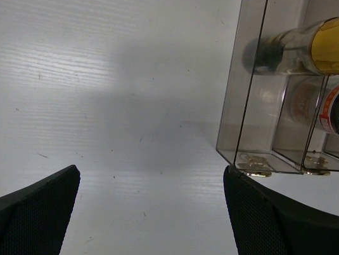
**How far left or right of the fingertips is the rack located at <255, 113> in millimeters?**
right: 125

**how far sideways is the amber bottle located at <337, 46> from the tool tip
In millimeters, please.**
right: 123

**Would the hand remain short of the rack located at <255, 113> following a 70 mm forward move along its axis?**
Yep

